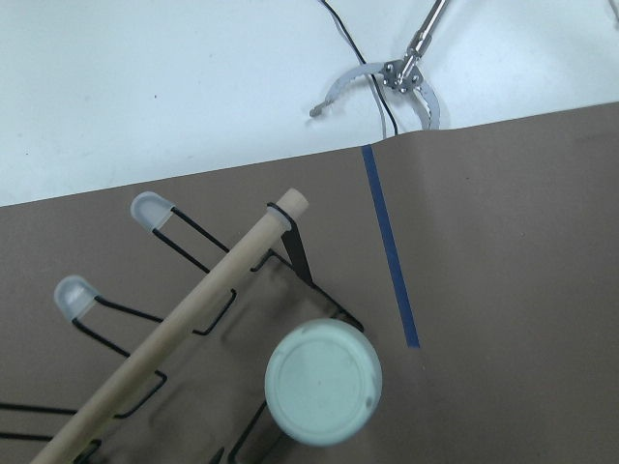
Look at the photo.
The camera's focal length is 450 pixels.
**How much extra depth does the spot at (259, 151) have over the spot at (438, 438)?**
Roughly 214 millimeters farther from the camera.

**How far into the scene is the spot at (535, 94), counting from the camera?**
The depth is 553 millimeters.

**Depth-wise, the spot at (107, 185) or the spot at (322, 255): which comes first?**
It's the spot at (322, 255).

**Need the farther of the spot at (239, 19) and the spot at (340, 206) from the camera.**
That's the spot at (239, 19).

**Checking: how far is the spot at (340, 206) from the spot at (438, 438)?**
Around 203 millimeters, point to point.

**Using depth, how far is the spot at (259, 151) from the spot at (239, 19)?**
I get 211 millimeters.

